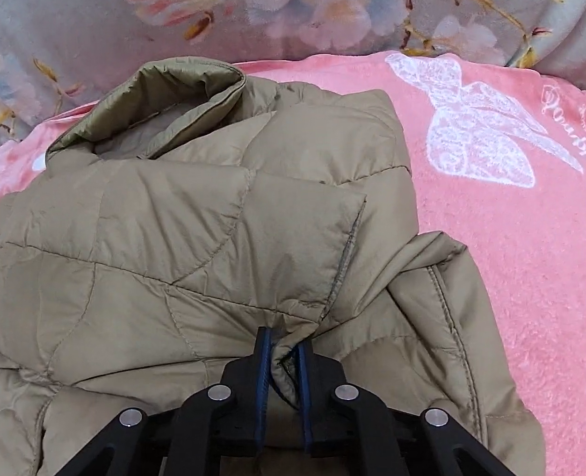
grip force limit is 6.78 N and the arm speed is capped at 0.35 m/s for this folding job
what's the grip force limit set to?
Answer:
the grip force limit is 6.78 N.
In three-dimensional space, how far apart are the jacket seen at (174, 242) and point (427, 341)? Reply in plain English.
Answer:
roughly 11.4 cm
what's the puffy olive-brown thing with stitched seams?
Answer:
a quilted jacket
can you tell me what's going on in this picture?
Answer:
a black gripper is pinching a folded olive-coloured quilted jacket that's lying on a pink cloth with white patterns, with a greyish floral fabric behind it.
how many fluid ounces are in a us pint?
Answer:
there are 16 us fluid ounces in a us pint.
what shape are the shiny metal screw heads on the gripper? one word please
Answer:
round
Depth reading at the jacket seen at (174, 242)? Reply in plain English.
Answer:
Close to 12.3 cm.
